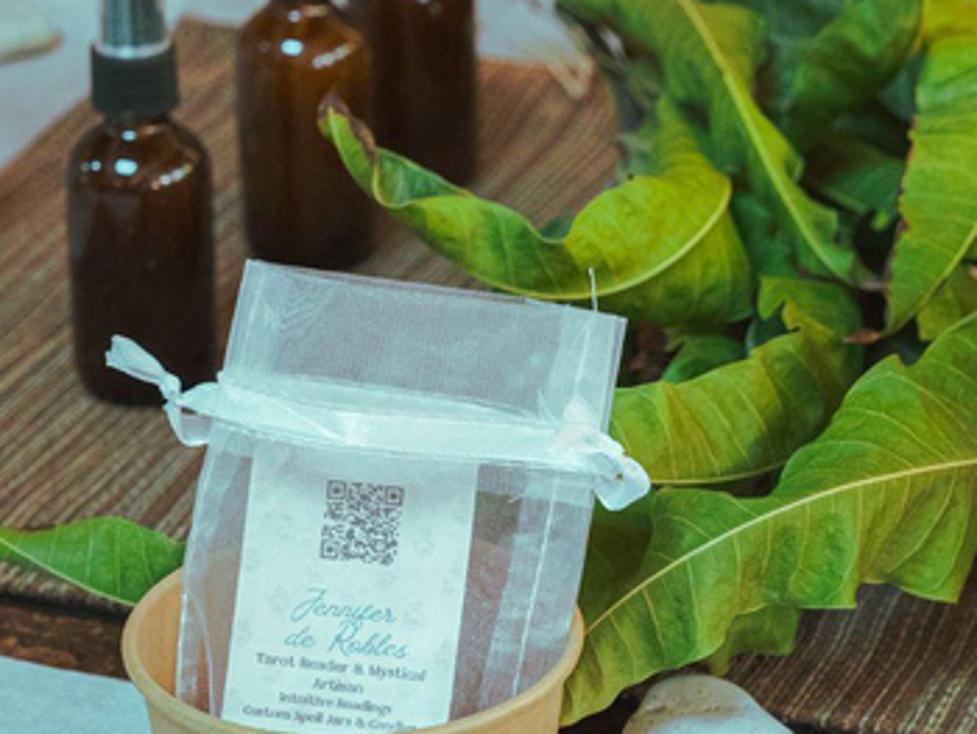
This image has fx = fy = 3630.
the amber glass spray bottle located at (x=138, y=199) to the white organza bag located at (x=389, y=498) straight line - 0.252 m
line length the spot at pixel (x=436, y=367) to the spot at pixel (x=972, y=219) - 0.182 m
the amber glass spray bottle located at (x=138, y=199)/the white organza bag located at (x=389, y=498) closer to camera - The white organza bag
